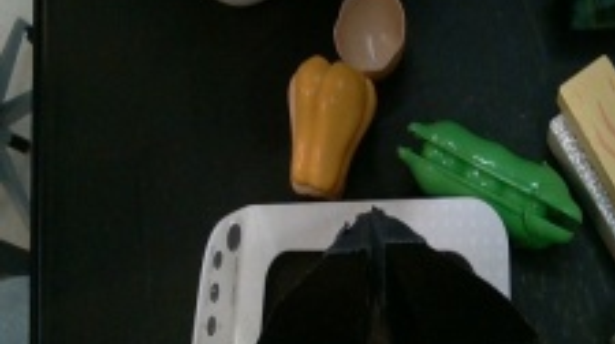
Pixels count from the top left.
**Question:** width of the yellow pepper at <332, 107>? Reply in plain English.
**Answer:** 1.6 inches wide.

**Question:** The green pea pod at <537, 206> to the white scale at <239, 255>, how far? Reply in plain English.
**Answer:** That's roughly 6.4 inches.

